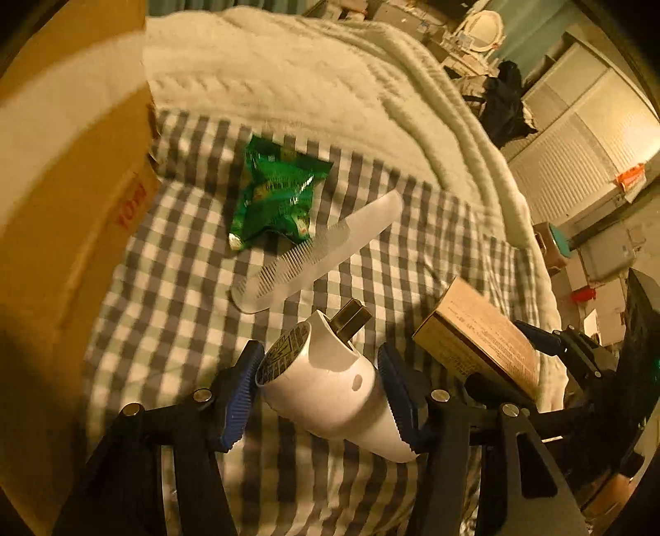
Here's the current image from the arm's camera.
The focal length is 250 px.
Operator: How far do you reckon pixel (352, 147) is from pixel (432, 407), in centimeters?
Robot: Just about 19.2 centimeters.
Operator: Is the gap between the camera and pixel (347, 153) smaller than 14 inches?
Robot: Yes
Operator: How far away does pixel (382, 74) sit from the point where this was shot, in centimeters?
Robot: About 28.4 centimeters.
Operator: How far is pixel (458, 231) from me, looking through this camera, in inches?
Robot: Estimated at 8.5 inches.
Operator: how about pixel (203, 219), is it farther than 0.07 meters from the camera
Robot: Yes
